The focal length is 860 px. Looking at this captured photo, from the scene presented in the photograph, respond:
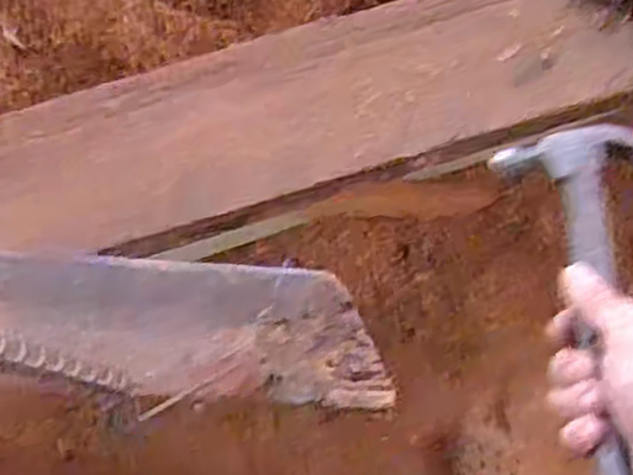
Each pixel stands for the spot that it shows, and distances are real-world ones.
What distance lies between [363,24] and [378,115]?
2.88 inches

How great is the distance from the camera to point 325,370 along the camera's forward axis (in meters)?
0.58

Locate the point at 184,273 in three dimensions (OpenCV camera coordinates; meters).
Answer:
(-0.090, 0.025, 0.615)

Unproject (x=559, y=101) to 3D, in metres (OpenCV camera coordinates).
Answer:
(0.191, -0.106, 0.656)

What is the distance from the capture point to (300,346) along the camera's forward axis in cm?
58.3

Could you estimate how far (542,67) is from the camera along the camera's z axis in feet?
2.17

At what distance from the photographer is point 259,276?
1.926 feet

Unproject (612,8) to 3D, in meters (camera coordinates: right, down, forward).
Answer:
(0.228, -0.176, 0.639)

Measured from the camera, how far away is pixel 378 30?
0.67 meters

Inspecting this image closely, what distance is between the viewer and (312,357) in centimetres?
58.1

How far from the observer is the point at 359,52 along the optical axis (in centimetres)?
66.9

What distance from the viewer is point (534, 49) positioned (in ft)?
2.16

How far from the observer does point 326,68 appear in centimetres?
66.9
